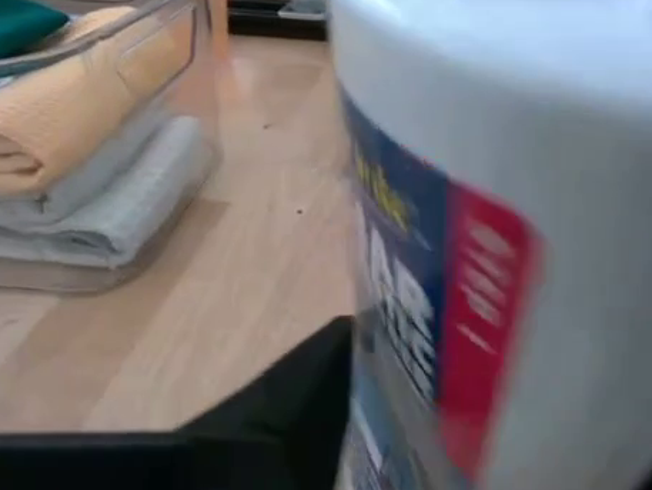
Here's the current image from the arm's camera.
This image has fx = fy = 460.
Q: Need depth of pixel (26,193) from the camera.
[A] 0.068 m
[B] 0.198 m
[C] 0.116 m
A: [B] 0.198 m
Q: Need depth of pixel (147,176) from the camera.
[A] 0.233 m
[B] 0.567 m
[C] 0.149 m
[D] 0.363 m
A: [A] 0.233 m
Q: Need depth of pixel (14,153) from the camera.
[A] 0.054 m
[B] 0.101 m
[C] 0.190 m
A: [C] 0.190 m
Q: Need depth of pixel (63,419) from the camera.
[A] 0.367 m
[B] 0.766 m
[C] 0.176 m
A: [C] 0.176 m
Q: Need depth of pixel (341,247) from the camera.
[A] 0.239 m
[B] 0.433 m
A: [A] 0.239 m
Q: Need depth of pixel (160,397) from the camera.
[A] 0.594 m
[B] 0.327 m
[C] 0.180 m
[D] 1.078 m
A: [C] 0.180 m
